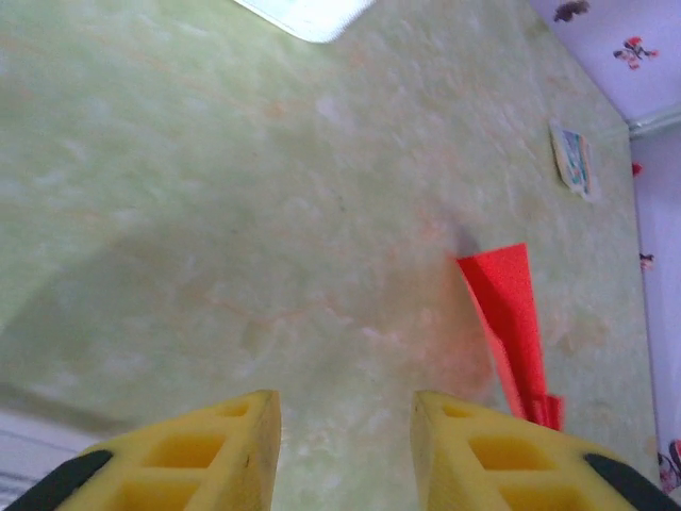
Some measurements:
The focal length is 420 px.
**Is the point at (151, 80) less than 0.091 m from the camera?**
No

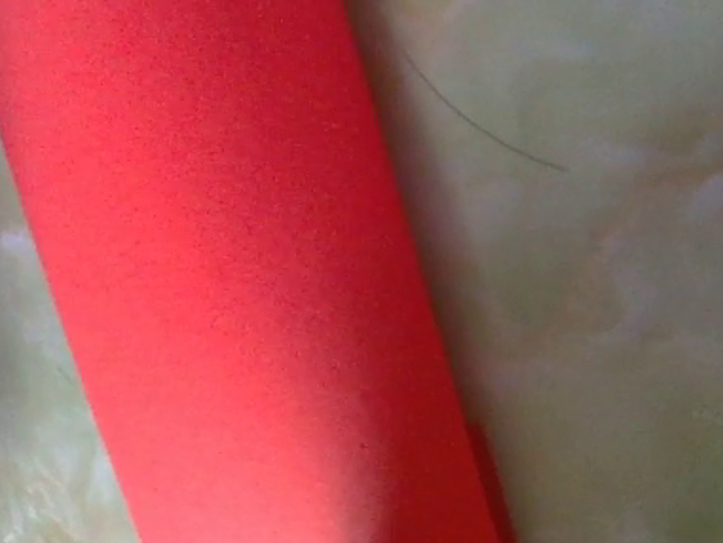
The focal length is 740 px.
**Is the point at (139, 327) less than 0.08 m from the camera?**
No

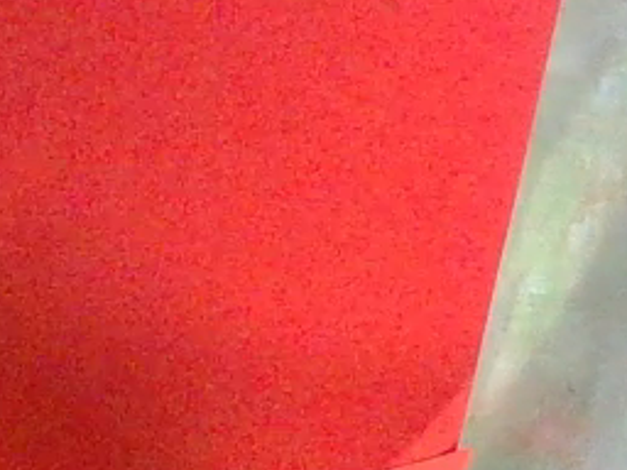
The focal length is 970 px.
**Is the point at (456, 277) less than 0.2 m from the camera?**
Yes

